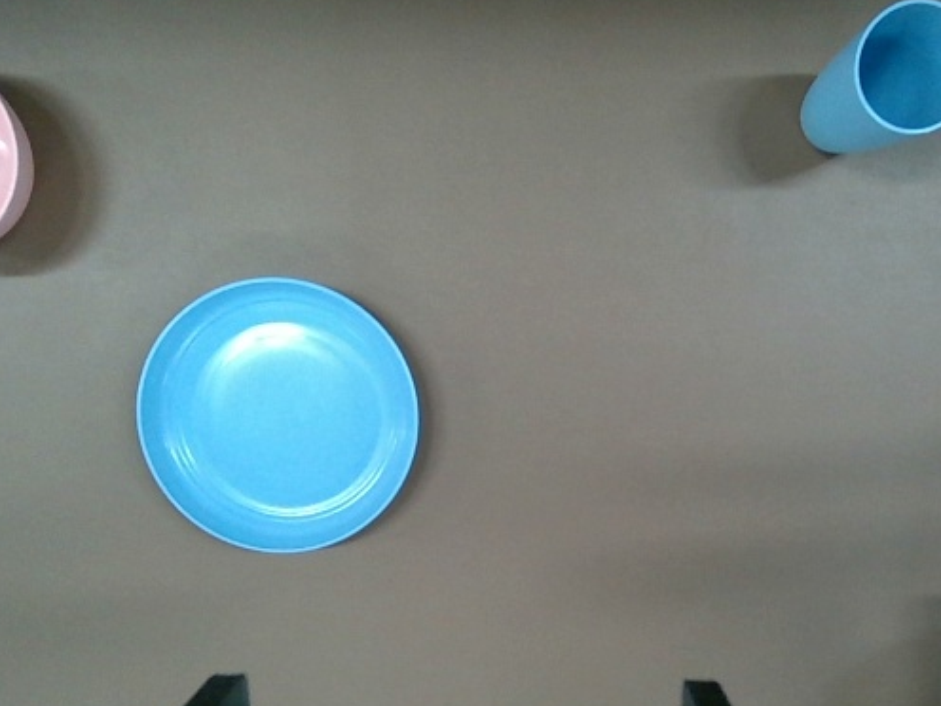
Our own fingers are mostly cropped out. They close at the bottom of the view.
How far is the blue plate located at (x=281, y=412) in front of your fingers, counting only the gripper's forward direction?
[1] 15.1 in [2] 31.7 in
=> [1] 15.1 in
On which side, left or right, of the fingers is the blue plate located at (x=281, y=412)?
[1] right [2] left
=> [2] left
